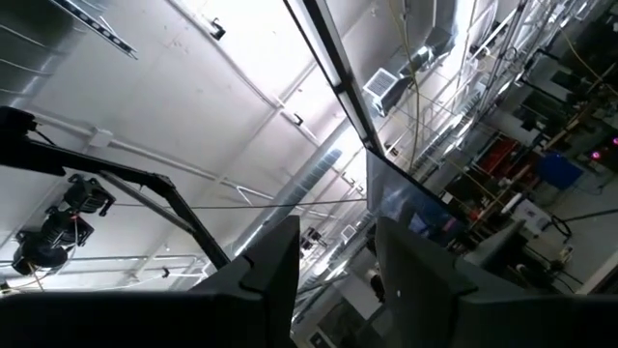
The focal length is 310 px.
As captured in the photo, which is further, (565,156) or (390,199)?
(565,156)

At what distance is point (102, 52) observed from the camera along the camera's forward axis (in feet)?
6.39

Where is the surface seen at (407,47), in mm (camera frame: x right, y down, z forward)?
(1186, -1540, 3778)

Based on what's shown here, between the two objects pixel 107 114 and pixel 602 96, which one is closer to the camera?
pixel 107 114

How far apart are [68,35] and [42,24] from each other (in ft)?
0.34

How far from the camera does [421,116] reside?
17.152 ft

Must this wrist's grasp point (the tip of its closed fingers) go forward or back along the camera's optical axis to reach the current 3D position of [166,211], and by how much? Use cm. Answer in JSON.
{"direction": "forward", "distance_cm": 84.3}

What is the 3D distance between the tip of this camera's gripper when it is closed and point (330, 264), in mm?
5366

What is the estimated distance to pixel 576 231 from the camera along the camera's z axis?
3734 millimetres

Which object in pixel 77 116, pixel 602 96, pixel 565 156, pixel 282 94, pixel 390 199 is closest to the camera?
pixel 390 199

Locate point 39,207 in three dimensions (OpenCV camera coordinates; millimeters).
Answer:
(-2017, 236, 2326)

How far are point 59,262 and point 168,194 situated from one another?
2161 mm

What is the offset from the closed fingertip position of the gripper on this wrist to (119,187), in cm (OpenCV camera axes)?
(-54.6, 1.3, 77.1)

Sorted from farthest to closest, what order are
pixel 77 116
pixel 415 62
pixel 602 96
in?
pixel 602 96 > pixel 415 62 > pixel 77 116

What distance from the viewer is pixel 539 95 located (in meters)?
5.00

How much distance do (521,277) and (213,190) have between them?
2921 mm

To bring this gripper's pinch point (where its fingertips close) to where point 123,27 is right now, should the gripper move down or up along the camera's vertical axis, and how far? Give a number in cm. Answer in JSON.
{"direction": "up", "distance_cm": 93.7}

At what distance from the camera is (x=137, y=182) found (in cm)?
94.7

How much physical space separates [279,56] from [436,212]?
2.30 m

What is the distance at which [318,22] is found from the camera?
1.81 m

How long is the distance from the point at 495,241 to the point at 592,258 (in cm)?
286.8

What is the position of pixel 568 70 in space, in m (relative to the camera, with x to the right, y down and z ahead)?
(3.806, -1.553, 4.593)

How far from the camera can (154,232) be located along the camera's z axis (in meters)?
3.26

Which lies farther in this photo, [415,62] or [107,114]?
[415,62]

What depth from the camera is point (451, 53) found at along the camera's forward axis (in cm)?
440.7

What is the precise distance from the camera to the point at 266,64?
9.381 feet

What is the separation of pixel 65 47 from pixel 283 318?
6.094 ft
